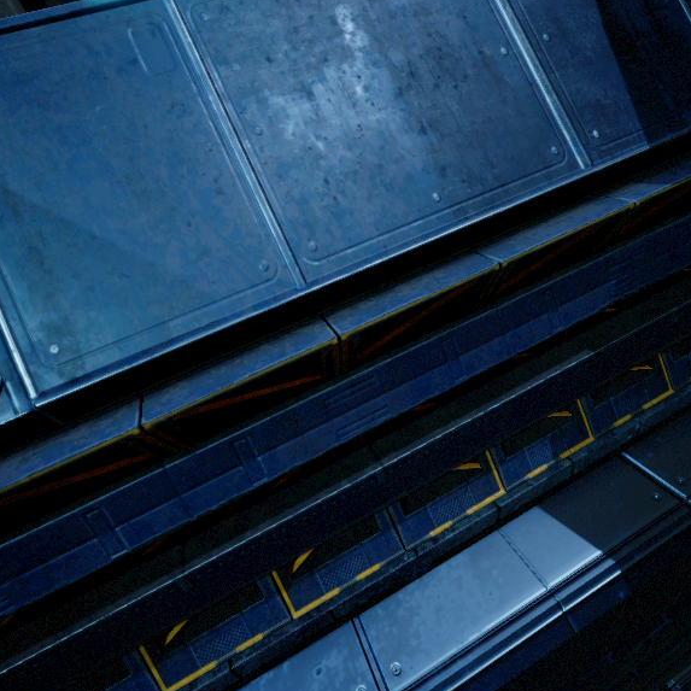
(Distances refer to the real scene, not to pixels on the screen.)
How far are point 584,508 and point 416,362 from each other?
1.26 metres

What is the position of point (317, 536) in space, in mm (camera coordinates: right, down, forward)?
(-95, 654, 1332)

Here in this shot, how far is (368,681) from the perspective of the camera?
58.2 inches

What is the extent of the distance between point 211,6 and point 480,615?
2.25m

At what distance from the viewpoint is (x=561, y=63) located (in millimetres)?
1197

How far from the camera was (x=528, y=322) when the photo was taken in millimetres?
1296

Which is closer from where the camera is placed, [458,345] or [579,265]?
[458,345]

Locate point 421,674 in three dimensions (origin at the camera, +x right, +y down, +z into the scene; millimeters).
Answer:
(284, 1229, 1456)

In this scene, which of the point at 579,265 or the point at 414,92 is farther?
the point at 579,265

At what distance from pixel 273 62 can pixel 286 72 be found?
5 cm

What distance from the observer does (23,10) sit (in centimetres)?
259

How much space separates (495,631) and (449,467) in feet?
2.23

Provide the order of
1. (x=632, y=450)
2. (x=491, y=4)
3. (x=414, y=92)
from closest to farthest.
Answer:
(x=414, y=92), (x=491, y=4), (x=632, y=450)

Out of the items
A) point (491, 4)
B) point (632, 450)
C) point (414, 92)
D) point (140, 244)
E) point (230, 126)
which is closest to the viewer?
point (140, 244)

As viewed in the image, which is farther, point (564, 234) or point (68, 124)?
point (564, 234)

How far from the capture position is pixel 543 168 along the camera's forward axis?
1142 mm

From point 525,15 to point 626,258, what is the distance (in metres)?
0.86

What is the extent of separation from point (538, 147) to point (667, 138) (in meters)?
0.47

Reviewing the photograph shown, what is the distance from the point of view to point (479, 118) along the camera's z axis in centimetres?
113

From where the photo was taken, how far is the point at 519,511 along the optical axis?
1807 millimetres

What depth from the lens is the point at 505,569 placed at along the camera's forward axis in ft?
5.46

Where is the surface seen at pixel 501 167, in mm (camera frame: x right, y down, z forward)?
(453, -520, 1119)

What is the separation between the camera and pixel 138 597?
3.76 ft
